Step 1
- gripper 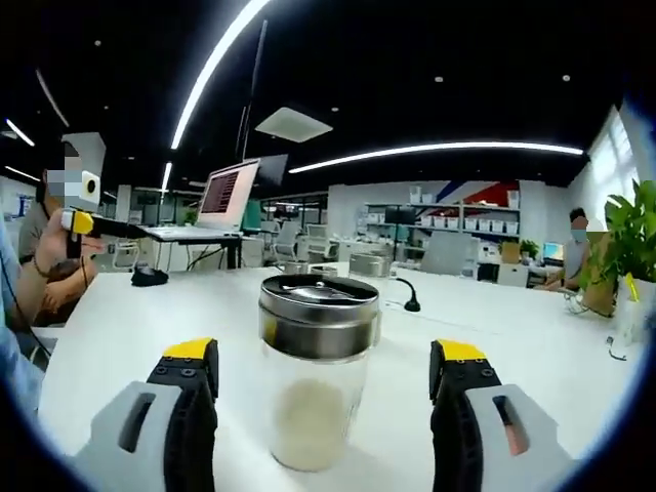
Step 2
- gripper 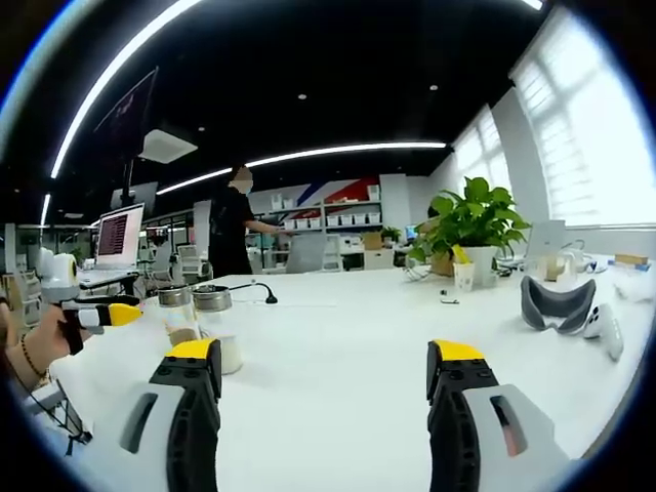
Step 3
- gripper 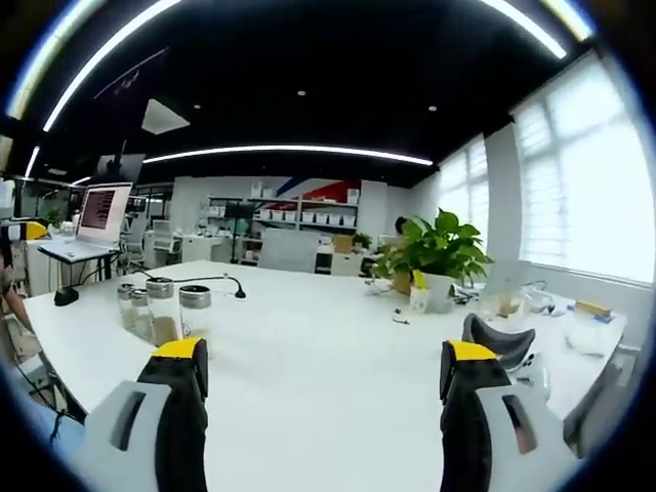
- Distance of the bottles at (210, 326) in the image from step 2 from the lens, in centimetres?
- roughly 24.5 cm
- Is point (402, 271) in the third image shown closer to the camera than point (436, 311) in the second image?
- no
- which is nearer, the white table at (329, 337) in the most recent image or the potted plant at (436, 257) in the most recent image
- the white table
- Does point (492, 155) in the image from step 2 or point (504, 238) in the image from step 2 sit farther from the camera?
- point (492, 155) in the image from step 2
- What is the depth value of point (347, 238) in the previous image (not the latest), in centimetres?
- roughly 333.9 cm
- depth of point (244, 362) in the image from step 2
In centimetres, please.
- roughly 28.4 cm
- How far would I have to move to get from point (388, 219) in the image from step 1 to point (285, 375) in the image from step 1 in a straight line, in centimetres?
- roughly 402.1 cm
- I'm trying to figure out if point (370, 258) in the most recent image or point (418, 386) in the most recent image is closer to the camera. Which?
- point (418, 386) in the most recent image
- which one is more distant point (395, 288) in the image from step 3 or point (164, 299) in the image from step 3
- point (395, 288) in the image from step 3
